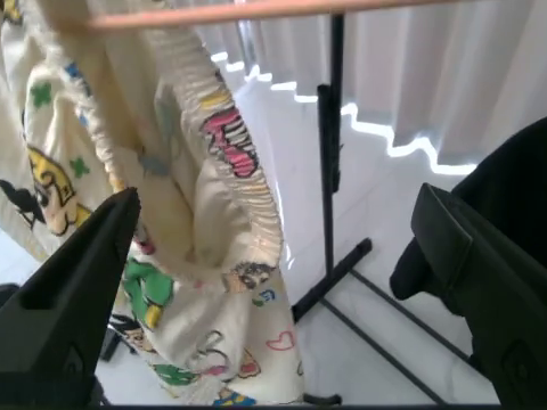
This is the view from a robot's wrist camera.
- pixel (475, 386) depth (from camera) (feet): 3
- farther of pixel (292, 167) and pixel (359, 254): pixel (292, 167)
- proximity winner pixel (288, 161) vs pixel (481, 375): pixel (481, 375)
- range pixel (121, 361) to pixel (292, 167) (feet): 3
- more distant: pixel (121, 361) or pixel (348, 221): pixel (348, 221)
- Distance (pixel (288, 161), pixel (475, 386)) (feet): 3
